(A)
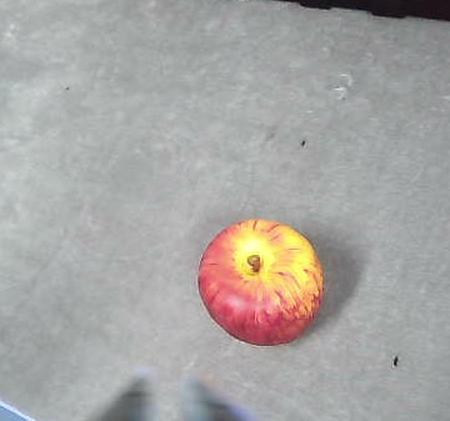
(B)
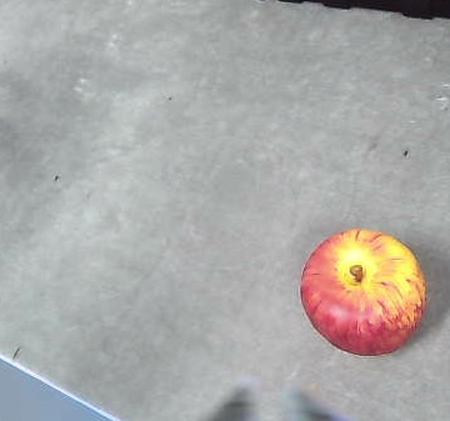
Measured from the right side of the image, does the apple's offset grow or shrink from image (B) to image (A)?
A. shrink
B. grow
B.
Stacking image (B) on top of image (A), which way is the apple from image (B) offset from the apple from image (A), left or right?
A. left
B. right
B.
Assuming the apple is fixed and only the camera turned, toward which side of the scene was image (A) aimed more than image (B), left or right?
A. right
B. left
A.
